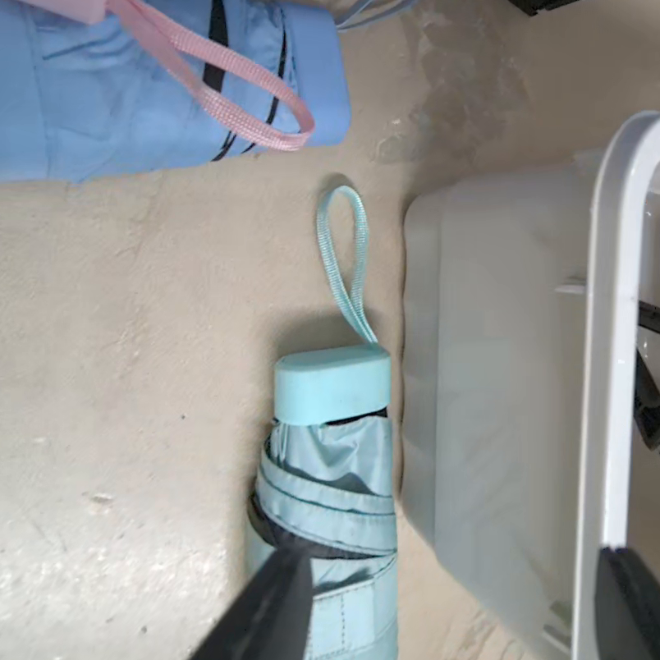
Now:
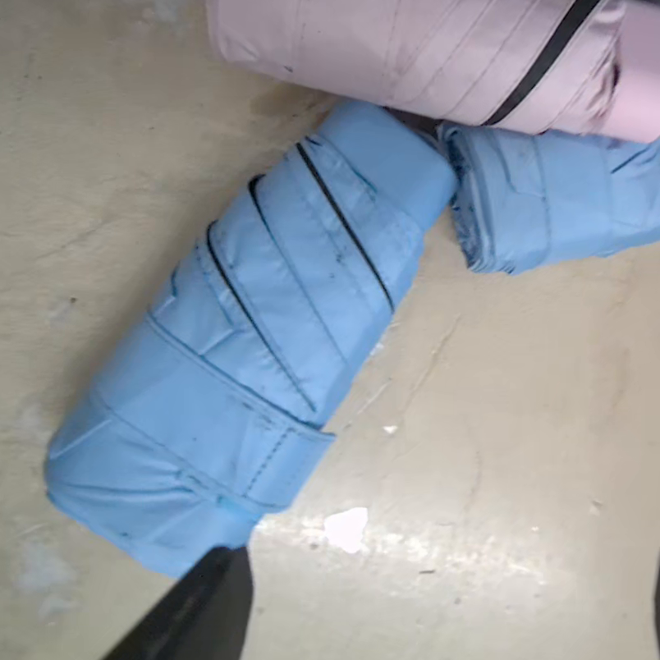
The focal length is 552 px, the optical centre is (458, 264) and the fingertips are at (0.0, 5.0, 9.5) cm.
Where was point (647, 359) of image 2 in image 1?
[176, 317]
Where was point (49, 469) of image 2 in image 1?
out of view
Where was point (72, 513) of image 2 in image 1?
out of view
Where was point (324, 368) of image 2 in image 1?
out of view
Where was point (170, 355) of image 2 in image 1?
out of view
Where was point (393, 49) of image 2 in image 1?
out of view
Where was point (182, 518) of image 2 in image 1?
out of view
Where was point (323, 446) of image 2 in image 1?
out of view
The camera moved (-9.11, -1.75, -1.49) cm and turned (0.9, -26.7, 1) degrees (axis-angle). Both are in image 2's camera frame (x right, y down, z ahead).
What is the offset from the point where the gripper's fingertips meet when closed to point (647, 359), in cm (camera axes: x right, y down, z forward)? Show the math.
In image 1: (176, 317)
Lens distortion: small
Without the rotation = (176, 317) rotated by (-0.9, 26.7, -1) degrees = (455, 322)
Disparity in x = 455 − 647 = -192 px
Pixels from centre = 455 − 458 = -3 px
Depth = (focal length × move right − pixels from centre × move ahead) ÷ disparity = (552 × (-9.11) − (-3) × (-1.49)) ÷ (-192) = (-5028.72 − 4.47) ÷ (-192) = -5033.19 ÷ (-192) = 26.2 cm
Right of the camera ≈ 9.0 cm
Down from the camera ≈ 4.2 cm
From the fingertips = (right, down, depth) − fingertips = (9.0, 4.2, 26.2) − (0.0, 5.0, 9.5) = (9.0, -0.8, 16.7) cm
Between the fingers? no
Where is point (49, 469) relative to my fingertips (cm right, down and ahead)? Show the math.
In image 1: out of view, so can't triangulate
Estimated depth ≈ 16.5 cm
Right of the camera ≈ -12.2 cm
Down from the camera ≈ 5.8 cm
From the fingertips = (right, down, depth) − fingertips = (-12.2, 5.8, 16.5) − (0.0, 5.0, 9.5) = (-12.2, 0.8, 7.0) cm
Between the fingers? no
